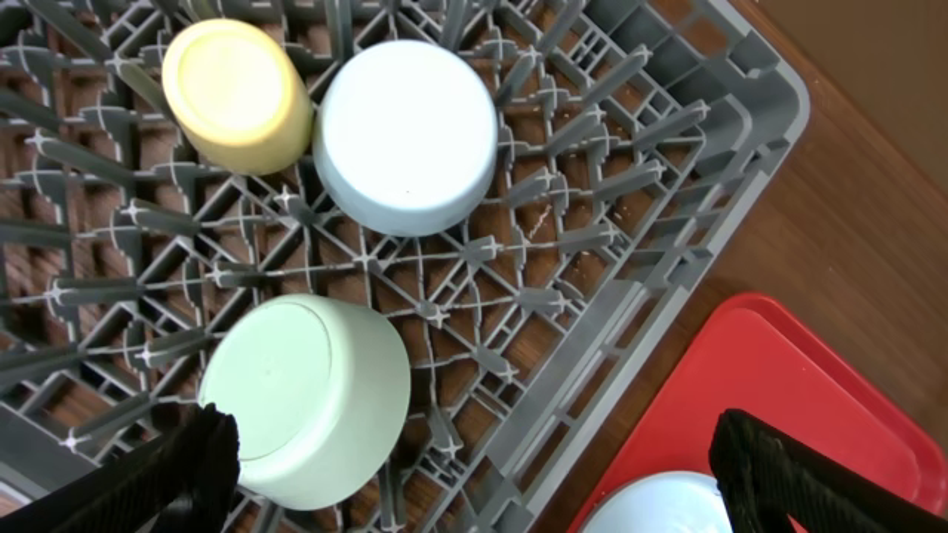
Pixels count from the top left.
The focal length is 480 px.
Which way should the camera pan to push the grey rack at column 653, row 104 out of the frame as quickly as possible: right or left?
left
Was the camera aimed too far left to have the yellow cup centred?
no
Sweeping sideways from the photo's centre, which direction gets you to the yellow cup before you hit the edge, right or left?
left
